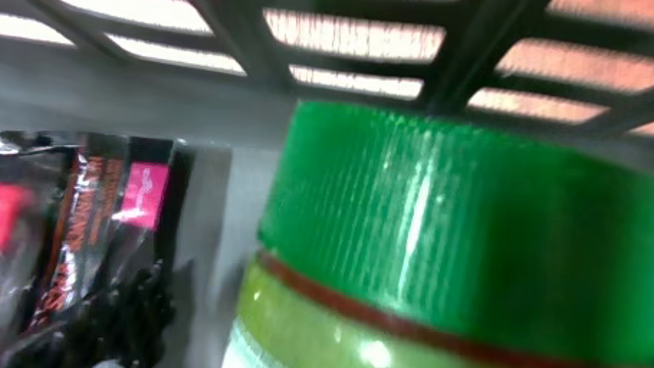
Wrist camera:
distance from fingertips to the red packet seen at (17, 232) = 8.1 cm.
